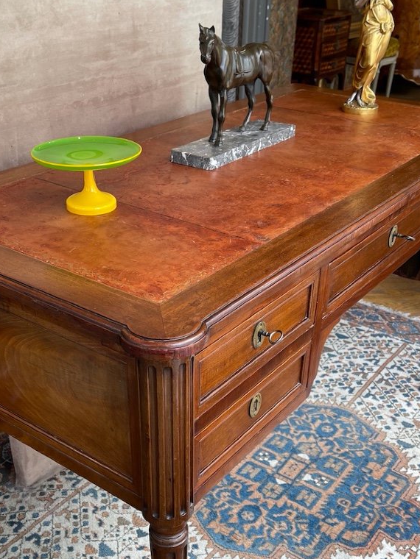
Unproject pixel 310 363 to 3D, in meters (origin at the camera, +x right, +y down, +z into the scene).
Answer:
(0.22, 0.18, 1.50)

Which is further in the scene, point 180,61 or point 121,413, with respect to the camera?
point 180,61

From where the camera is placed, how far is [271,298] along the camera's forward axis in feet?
4.06

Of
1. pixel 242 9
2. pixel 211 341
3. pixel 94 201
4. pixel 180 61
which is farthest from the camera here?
pixel 242 9

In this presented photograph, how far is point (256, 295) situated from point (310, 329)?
34 cm

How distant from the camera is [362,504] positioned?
208 centimetres

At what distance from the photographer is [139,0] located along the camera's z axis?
82.5 inches

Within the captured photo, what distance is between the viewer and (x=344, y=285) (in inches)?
61.3

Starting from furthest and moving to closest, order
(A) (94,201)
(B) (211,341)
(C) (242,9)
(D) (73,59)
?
1. (C) (242,9)
2. (D) (73,59)
3. (A) (94,201)
4. (B) (211,341)

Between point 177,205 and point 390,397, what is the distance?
150 centimetres

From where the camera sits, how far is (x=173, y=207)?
4.77 feet

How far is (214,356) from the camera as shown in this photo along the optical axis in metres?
1.13

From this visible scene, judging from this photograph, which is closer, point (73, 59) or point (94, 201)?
point (94, 201)

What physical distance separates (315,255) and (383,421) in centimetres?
137

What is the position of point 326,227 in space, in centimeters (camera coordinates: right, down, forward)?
(23, -10, 136)

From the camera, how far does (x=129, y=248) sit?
1267 millimetres

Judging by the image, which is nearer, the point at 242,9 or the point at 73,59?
the point at 73,59

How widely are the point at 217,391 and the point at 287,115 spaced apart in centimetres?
126

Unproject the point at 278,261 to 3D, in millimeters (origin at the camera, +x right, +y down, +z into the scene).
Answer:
(120, -31, 1221)

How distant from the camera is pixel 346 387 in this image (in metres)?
2.67

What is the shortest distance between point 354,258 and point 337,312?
12 cm

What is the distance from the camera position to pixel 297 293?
134 centimetres

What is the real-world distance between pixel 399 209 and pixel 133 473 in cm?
92
